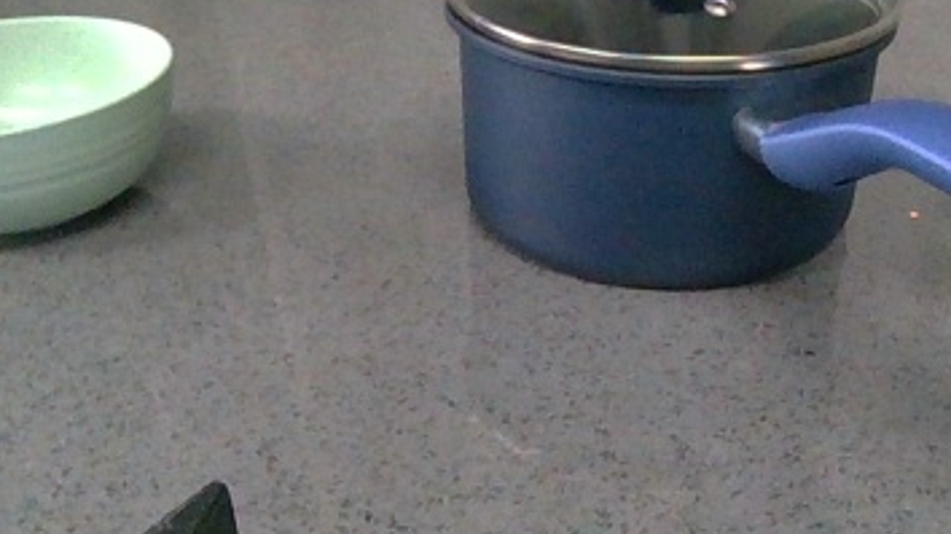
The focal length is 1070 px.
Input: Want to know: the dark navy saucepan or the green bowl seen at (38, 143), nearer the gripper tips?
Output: Of the dark navy saucepan and the green bowl, the one the claw is nearest to is the dark navy saucepan.
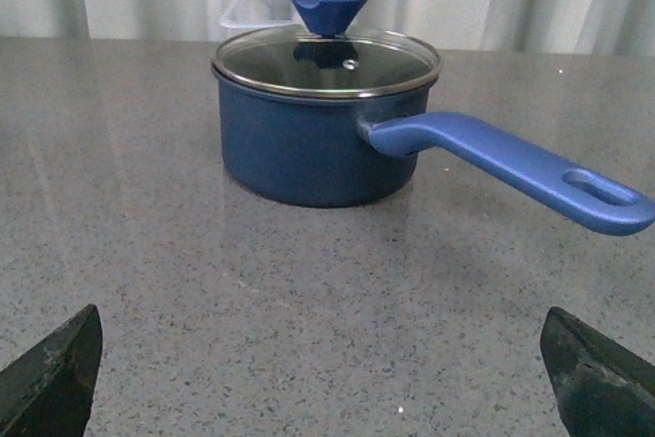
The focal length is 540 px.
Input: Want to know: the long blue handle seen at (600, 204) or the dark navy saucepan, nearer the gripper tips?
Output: Of the long blue handle seen at (600, 204) and the dark navy saucepan, the one the claw is nearest to is the long blue handle.
